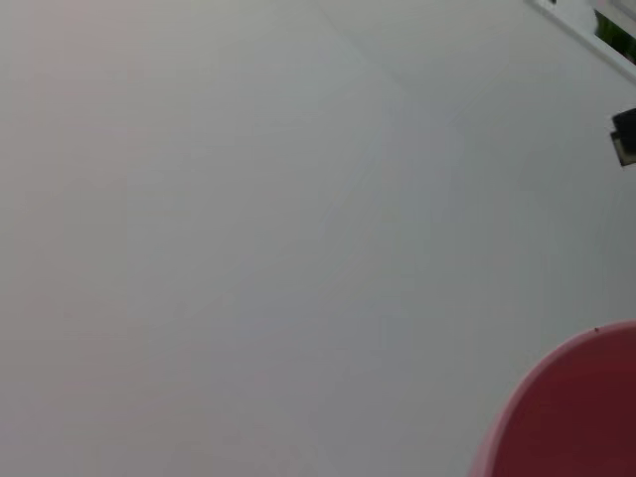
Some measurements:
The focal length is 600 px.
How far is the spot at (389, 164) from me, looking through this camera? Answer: 0.568 m.
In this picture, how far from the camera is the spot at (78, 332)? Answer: Somewhere near 0.410 m.
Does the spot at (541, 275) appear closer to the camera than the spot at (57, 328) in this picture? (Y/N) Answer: N
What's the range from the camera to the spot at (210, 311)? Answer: Estimated at 0.438 m.
